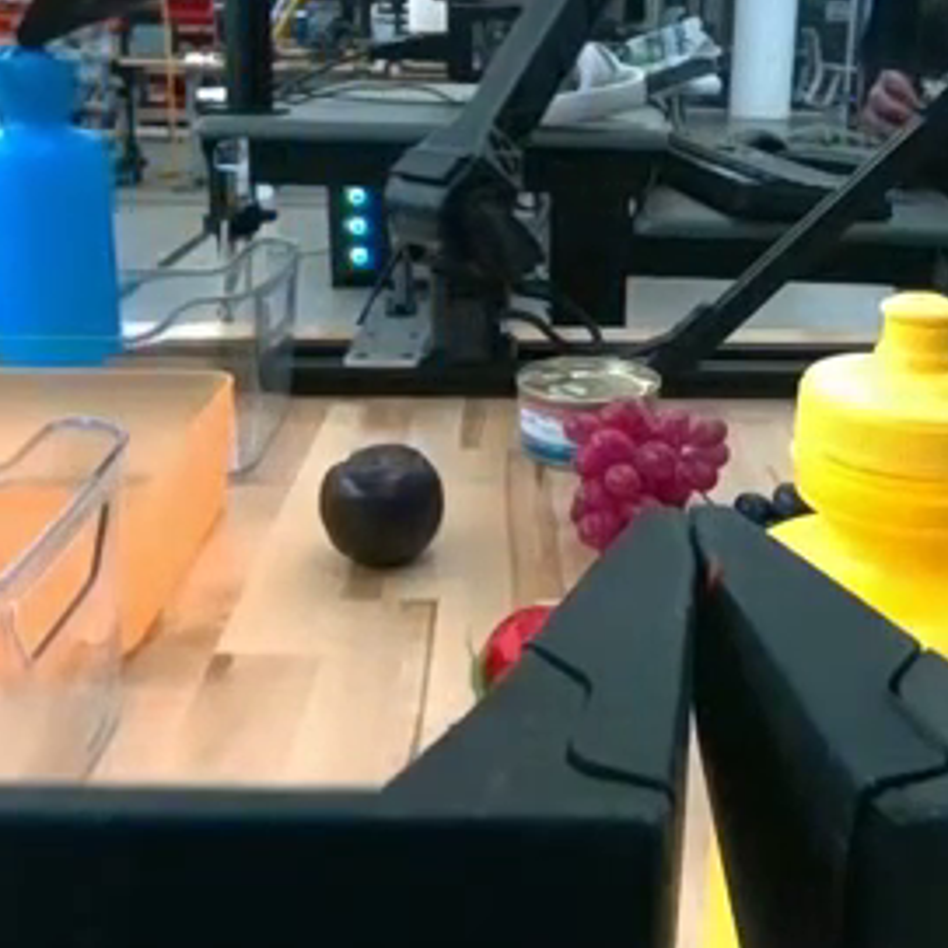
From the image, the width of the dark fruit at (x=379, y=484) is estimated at 5.6 cm.
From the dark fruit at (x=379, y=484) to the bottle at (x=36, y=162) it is 30.0 cm.
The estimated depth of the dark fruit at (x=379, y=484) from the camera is 52.3 cm.
